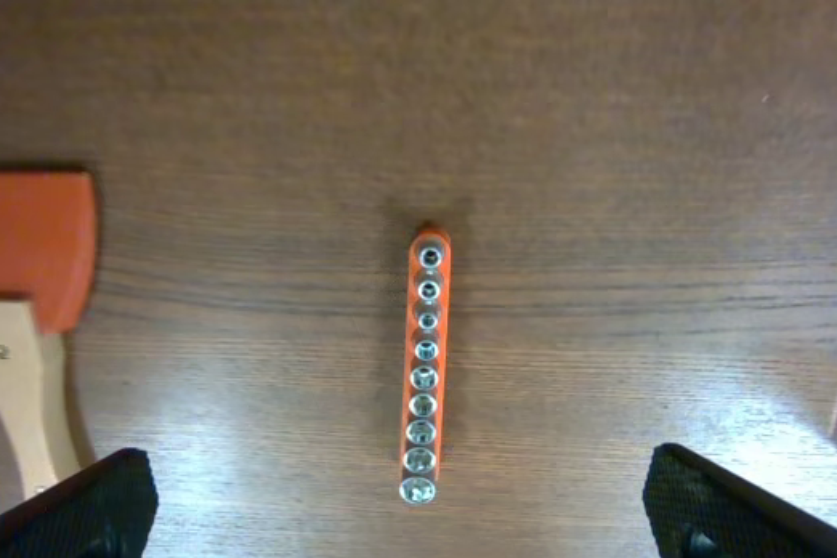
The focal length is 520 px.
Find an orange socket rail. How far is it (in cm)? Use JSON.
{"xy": [428, 278], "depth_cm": 19.9}
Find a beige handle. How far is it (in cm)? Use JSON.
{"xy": [15, 355], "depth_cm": 22.6}
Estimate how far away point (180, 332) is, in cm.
23.5
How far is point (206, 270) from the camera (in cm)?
22.4
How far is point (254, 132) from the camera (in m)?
0.203
